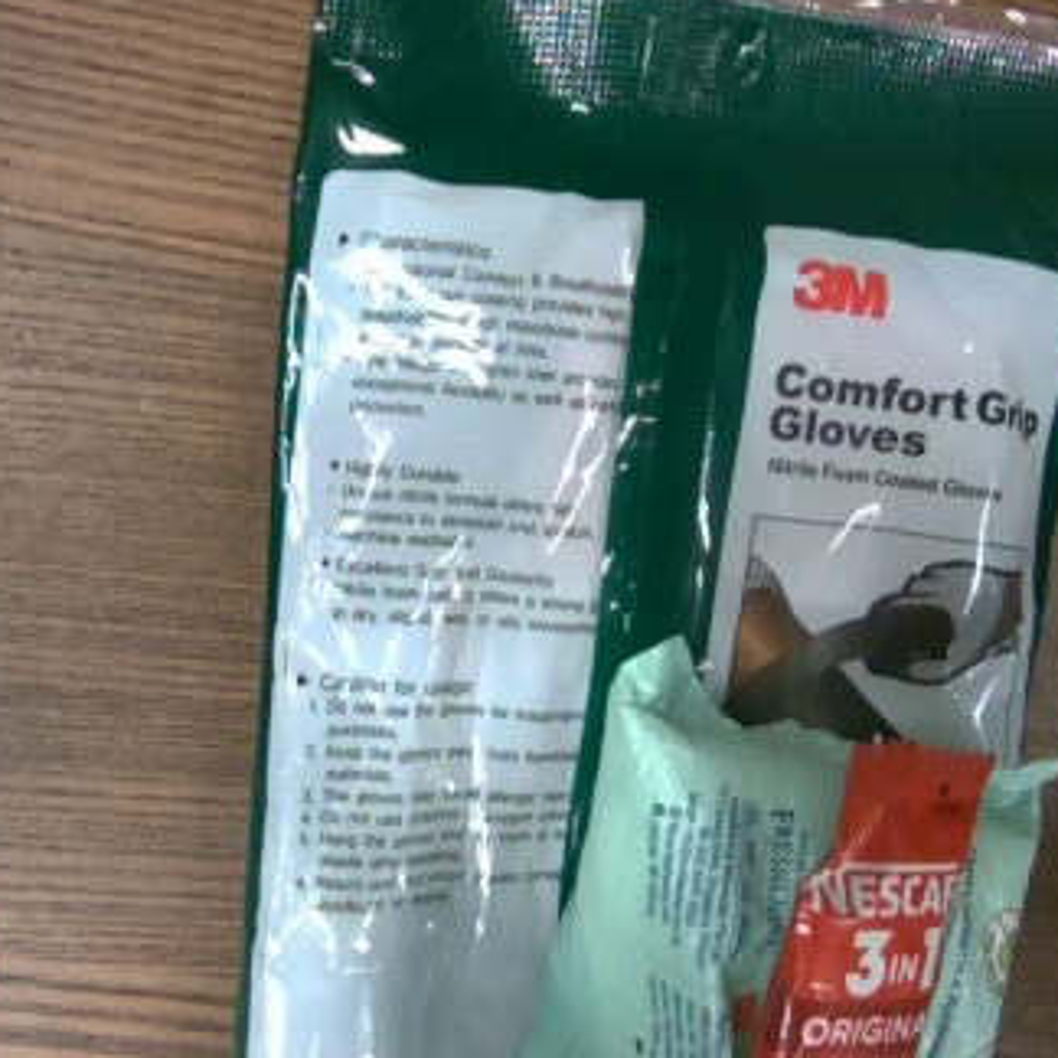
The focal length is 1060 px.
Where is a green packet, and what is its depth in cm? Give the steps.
Location: (703, 184)
Endpoints: (272, 509), (1042, 577)
Apparent span = sqrt((1042 - 272)^2 + (577 - 509)^2) = 773 px
Physical span: about 13.0 cm
Depth = focal length * physical span / apparent span = 1060 * 13.0 / 773 = 17.8 cm
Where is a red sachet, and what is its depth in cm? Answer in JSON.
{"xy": [853, 977], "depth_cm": 13.1}
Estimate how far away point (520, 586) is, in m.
0.169
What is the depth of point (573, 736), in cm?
17.3
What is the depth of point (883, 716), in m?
0.178
